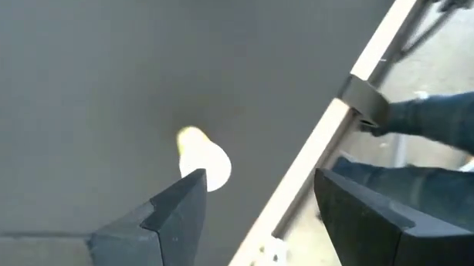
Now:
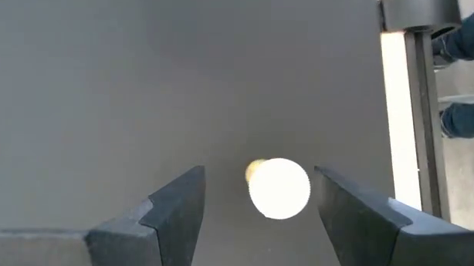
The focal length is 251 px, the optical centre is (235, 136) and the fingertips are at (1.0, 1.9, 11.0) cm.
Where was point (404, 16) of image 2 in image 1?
[356, 96]
